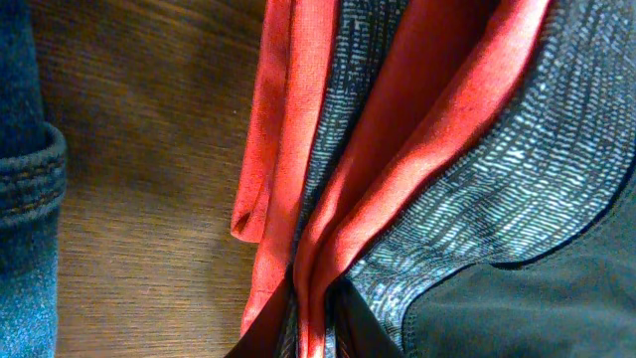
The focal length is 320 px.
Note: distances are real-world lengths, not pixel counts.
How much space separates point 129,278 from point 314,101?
0.248 feet

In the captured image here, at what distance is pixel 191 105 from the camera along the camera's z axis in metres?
0.08

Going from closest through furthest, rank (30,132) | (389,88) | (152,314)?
(30,132)
(389,88)
(152,314)

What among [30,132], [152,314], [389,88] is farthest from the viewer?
[152,314]

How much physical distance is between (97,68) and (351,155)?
0.06m

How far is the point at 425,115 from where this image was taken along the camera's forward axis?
3.43 inches

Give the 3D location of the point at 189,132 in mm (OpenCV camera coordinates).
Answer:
(-34, -12, 85)

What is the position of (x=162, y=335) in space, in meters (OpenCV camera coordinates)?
(-0.053, 0.053, 0.109)

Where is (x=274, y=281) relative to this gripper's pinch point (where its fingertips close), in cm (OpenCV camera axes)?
(-1.2, -0.2, 0.4)

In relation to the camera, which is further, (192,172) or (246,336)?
(192,172)

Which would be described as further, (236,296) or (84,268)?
(236,296)

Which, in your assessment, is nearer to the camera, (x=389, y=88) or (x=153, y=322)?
(x=389, y=88)

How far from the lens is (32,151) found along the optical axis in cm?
6.2

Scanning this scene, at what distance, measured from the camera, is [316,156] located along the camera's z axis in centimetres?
8.7

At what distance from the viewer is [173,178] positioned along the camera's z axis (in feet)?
0.29

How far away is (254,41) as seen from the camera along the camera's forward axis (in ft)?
0.27

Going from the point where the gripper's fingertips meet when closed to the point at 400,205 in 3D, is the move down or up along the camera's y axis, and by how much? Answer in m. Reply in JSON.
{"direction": "up", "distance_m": 0.026}

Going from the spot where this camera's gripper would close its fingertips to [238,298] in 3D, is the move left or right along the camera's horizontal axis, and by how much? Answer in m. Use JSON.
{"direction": "left", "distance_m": 0.027}

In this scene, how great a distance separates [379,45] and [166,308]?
0.10 meters

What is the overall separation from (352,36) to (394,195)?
0.141 ft

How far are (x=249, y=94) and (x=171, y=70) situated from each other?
2.0 cm

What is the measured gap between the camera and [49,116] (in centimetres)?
7.3

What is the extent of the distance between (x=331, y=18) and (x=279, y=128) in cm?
2.9

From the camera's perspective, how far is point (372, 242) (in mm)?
94

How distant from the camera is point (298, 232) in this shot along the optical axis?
0.09 meters

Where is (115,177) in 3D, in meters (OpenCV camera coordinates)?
(-0.052, -0.001, 0.083)

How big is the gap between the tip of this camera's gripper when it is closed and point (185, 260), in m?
0.04
